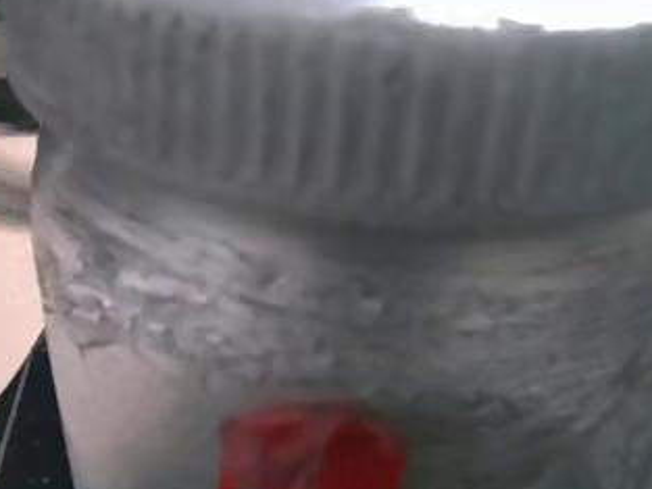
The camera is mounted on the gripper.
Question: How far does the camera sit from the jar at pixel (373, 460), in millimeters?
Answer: 56

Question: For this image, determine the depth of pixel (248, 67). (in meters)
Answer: 0.052

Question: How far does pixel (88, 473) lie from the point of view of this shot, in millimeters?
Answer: 58

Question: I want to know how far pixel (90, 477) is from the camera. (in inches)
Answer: 2.3

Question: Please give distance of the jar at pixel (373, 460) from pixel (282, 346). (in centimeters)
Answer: 1.0

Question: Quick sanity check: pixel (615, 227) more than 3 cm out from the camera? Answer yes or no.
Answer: yes

